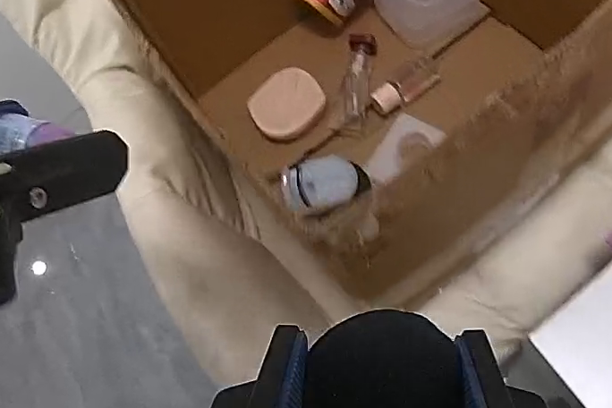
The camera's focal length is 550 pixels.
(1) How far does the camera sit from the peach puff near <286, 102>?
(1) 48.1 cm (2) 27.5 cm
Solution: 1
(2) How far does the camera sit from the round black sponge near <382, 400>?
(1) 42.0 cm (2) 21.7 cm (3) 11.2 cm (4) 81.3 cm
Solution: 3
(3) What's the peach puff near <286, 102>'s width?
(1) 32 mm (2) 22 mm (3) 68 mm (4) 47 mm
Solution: 3
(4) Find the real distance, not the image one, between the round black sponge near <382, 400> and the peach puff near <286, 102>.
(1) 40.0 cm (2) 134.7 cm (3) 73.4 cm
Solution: 1
